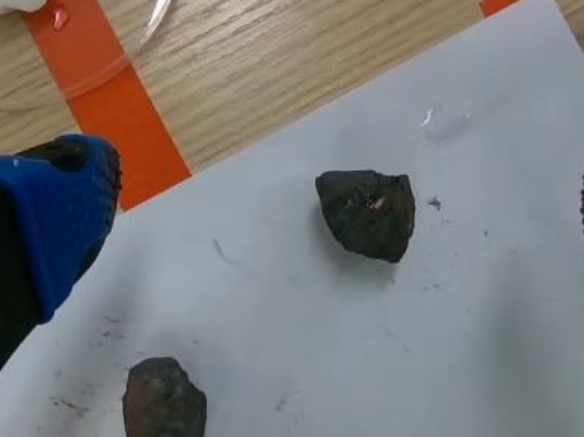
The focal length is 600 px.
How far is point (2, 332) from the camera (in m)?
0.086
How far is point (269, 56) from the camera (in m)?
0.166
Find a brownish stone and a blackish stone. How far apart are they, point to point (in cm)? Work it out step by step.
Brownish stone: pixel (163, 422), depth: about 13.2 cm
Blackish stone: pixel (368, 213), depth: about 14.4 cm
Gap across the image: about 6.6 cm
Depth gap = 14.4 - 13.2 = 1.2 cm
Straight-line distance = sqrt(gap across the image^2 + depth gap^2) = sqrt(6.6^2 + 1.2^2) = 6.7 cm
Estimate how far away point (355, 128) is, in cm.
16.4
